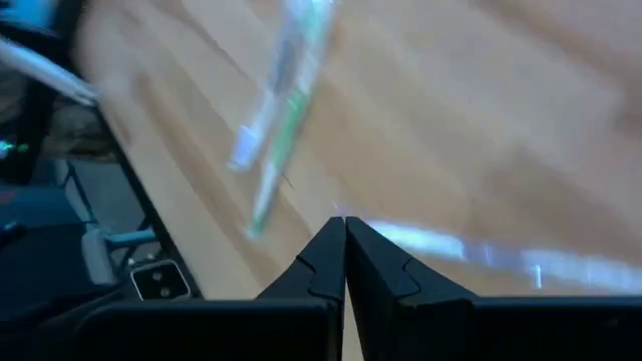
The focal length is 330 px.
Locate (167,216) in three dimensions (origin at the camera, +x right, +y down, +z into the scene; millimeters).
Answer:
(-163, 41, 348)

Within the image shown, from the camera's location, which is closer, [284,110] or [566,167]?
[566,167]

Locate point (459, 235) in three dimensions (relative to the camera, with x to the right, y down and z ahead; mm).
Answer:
(81, 33, 187)

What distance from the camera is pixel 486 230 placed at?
180 mm

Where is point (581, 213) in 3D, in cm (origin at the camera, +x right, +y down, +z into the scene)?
(12.7, 1.7, 15.7)

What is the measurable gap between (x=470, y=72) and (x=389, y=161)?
0.229 feet

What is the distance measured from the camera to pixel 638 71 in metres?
0.147

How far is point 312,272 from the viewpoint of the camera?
68 millimetres

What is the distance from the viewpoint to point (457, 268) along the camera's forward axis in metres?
0.187

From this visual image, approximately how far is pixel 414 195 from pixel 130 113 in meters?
0.363

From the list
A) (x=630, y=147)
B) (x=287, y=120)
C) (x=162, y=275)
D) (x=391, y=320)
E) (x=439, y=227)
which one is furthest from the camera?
(x=162, y=275)

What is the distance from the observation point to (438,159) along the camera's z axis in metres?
0.195

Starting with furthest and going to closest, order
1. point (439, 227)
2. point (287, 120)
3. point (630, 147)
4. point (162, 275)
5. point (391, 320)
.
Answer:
1. point (162, 275)
2. point (287, 120)
3. point (439, 227)
4. point (630, 147)
5. point (391, 320)

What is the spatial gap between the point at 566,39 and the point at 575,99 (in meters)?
0.031

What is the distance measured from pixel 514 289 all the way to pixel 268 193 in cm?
18.0

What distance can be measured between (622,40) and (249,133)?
0.240 meters

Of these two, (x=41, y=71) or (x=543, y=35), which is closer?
(x=543, y=35)

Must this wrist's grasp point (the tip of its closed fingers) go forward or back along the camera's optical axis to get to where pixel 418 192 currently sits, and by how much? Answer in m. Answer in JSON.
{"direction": "forward", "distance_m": 0.092}

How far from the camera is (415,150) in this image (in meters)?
0.203

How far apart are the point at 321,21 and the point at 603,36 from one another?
0.165 meters

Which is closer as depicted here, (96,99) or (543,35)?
(543,35)

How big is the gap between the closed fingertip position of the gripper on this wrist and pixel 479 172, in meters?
0.110

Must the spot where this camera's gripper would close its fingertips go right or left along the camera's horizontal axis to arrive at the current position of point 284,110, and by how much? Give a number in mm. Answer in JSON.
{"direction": "left", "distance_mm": 38}

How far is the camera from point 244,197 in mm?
284

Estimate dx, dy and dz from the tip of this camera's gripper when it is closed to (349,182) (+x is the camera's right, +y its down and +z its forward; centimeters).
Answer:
(1.1, -1.5, 11.9)

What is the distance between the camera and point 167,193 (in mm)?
350

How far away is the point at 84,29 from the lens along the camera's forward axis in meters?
0.483
